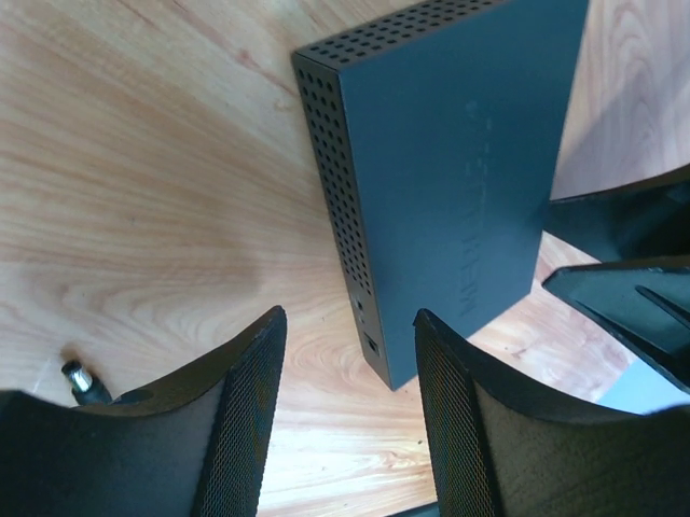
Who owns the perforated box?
Can't tell from the photo.
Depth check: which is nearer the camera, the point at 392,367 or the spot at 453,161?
the spot at 453,161
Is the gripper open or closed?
It's open.
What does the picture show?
A dark, flat box with perforated edges lies on a light wood-grain surface near two ribbed black gripper fingers, with a small black object with a metallic tip at lower left and other dark objects at right.
